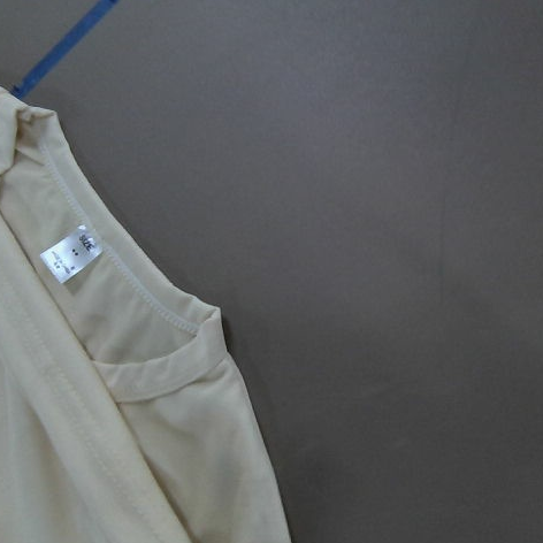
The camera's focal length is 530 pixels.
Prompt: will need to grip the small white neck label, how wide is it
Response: About 2.7 centimeters, judging by the image.

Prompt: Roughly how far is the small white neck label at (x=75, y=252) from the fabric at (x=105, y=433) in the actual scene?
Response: They're about 9.3 centimeters apart.

